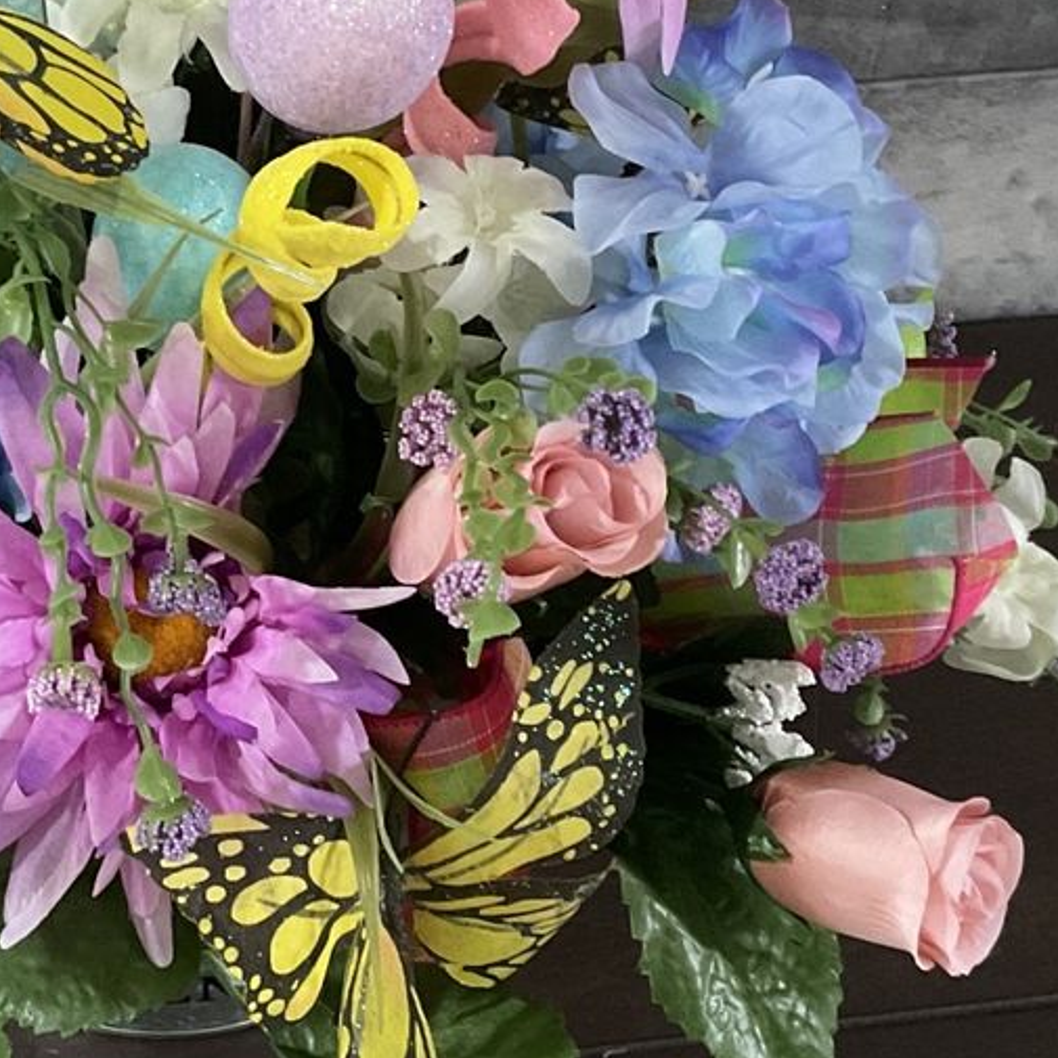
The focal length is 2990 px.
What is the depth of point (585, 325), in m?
0.70
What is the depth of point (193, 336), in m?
0.68
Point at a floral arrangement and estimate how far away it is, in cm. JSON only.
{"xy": [166, 407], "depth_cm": 69.0}
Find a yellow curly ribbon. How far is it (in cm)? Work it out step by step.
Pixel: (300, 250)
Endpoints: (216, 363), (380, 145)
Span in pixels = sqrt((380 - 216)**2 + (363 - 145)**2) = 273 px
Physical span ~ 6.0 cm
Distance from the camera = focal length * physical span / span in pixels = 2990 * 6.0 / 273 = 65.7 cm
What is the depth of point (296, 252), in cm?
65.4
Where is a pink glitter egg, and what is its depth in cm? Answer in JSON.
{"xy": [342, 19], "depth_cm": 64.2}
